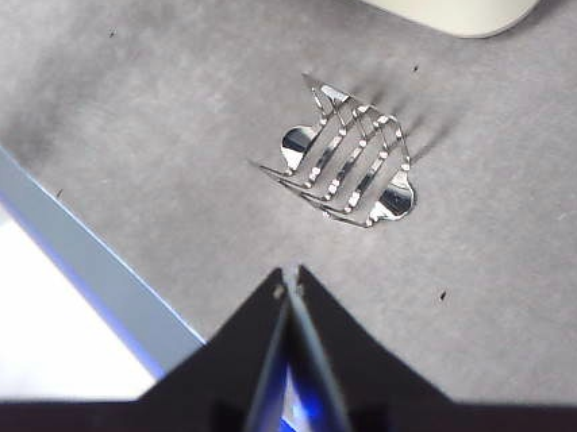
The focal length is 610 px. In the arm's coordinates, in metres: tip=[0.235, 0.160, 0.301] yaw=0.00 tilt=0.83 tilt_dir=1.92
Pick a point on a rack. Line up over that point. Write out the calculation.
Rack: pixel (347, 165)
Spot straight below the gripper: (450, 389)
Offset right in the picture: about -0.058 m
Offset up in the picture: about 0.153 m
Picture right, in the arm's axes = (cos(yaw), sin(yaw)) = (cos(0.00), sin(0.00)) = (1.000, 0.000)
Picture up, in the arm's axes = (-sin(yaw), cos(yaw)) = (0.000, 1.000)
Move = offset right * picture right + offset up * picture up = -0.058 * (1.000, 0.000) + 0.153 * (0.000, 1.000) = (-0.058, 0.153) m
Goal = tip + move = (0.235, 0.160) + (-0.058, 0.153) = (0.177, 0.313) m
Distance to move = sqrt((-0.058)^2 + 0.153^2) = 0.164 m
Lined up to begin with (within 0.02 m)? 0.164 >= 0.02, so no
